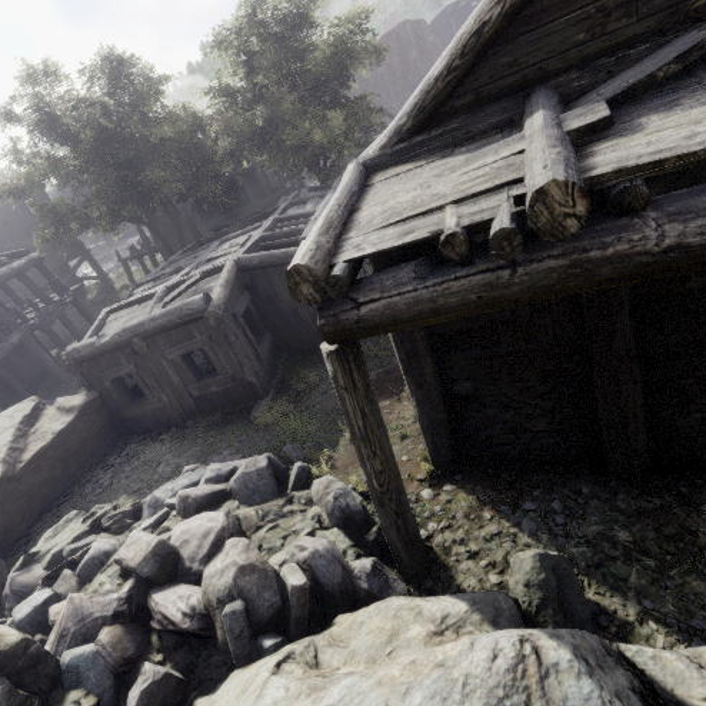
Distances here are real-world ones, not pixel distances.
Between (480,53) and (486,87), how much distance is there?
343 mm

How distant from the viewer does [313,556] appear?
5.86 metres

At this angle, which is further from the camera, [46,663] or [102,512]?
[102,512]

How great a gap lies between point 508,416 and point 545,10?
16.1 ft

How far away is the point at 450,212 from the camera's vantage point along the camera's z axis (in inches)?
158

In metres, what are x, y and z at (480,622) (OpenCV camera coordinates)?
(1.23, 2.61, 4.37)

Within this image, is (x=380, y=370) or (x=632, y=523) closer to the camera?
(x=632, y=523)

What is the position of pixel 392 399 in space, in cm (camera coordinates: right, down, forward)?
(86, 105, 1017)

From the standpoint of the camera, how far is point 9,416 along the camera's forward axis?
38.5ft

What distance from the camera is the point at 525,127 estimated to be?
440 centimetres

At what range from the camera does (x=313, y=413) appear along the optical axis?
1044cm

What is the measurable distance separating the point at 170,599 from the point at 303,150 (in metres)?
18.9

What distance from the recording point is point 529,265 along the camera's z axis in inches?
140

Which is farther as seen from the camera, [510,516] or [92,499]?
[92,499]

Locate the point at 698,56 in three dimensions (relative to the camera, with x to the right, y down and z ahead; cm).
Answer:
(285, -244, 392)

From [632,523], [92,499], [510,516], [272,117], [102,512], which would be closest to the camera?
[632,523]

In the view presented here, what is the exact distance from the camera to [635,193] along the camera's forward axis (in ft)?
10.6

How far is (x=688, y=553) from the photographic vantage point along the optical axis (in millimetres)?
5317

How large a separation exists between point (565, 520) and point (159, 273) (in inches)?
578

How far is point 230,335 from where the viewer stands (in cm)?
1122

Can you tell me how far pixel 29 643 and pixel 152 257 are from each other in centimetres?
3287

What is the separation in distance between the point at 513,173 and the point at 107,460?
12.3 m

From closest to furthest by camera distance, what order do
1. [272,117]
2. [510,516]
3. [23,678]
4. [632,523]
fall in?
[23,678], [632,523], [510,516], [272,117]
